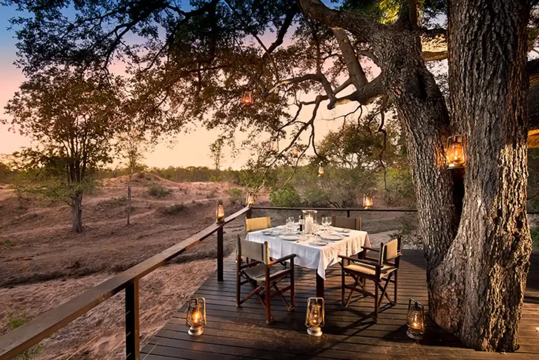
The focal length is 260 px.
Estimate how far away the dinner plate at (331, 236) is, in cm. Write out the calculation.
Opposite edges: (319, 235), (343, 237)
Physical size: about 32.7 cm
Apparent size = sqrt((343 - 319)^2 + (237 - 235)^2) = 24 px
Depth = focal length * physical size / apparent size = 260 * 32.7 / 24 = 354.2 cm
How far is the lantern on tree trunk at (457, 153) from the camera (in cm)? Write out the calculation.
Opposite edges: (454, 135), (456, 168)
Physical size: about 28.2 cm
Apparent size = sqrt((456 - 454)^2 + (168 - 135)^2) = 33 px
Depth = focal length * physical size / apparent size = 260 * 28.2 / 33 = 222.2 cm
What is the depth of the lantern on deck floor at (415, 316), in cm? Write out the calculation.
Opposite edges: (416, 299), (415, 340)
Physical size: about 36.7 cm
Apparent size = sqrt((416 - 415)^2 + (340 - 299)^2) = 41 px
Depth = focal length * physical size / apparent size = 260 * 36.7 / 41 = 232.7 cm
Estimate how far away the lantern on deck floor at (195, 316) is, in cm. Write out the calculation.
Opposite edges: (196, 297), (196, 335)
Physical size: about 36.4 cm
Apparent size = 335 - 297 = 38 px
Depth = focal length * physical size / apparent size = 260 * 36.4 / 38 = 249.1 cm
